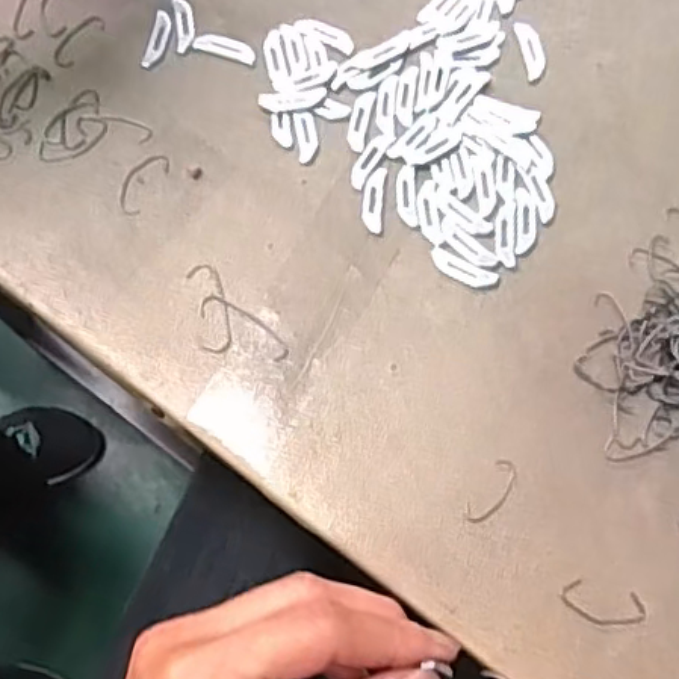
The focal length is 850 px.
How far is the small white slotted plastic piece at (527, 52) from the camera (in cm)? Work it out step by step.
Edge pixels: (515, 21), (536, 83)
True span ≈ 3.6 cm
Span in the image = sqrt((536 - 515)^2 + (83 - 21)^2) = 65 px
Depth = focal length * true span / span in the image = 850 * 3.6 / 65 = 47.1 cm
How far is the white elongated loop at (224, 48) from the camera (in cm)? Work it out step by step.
Edge pixels: (193, 40), (256, 59)
True span ≈ 3.6 cm
Span in the image = sqrt((256 - 193)^2 + (59 - 40)^2) = 66 px
Depth = focal length * true span / span in the image = 850 * 3.6 / 66 = 46.4 cm
